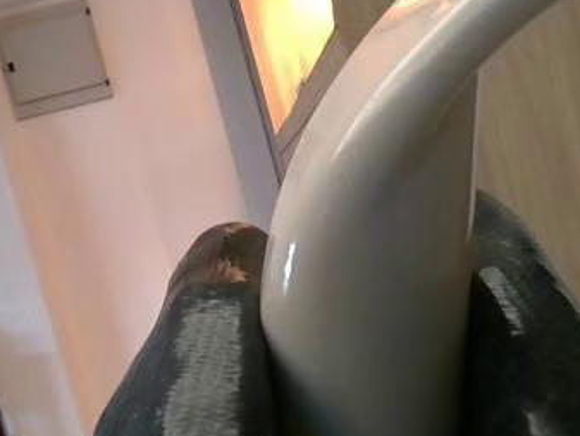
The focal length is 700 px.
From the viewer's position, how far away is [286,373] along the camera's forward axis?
2.55 inches

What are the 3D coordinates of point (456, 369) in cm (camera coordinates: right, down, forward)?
(1.6, 1.5, 6.6)

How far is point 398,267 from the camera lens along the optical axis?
0.200ft

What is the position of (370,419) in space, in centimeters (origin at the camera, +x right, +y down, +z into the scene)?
(0.8, 1.9, 6.5)

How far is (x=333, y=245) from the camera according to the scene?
0.200ft

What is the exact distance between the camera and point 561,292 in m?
0.069

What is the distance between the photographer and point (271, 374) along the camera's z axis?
0.213 feet

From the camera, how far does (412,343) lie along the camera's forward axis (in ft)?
0.207

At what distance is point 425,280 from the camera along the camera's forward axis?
0.062 m

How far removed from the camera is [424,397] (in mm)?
65

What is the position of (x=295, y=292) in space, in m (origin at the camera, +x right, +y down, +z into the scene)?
(0.000, 0.007, 0.063)

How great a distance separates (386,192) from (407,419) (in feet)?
0.074

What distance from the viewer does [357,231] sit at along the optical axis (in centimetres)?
6.0
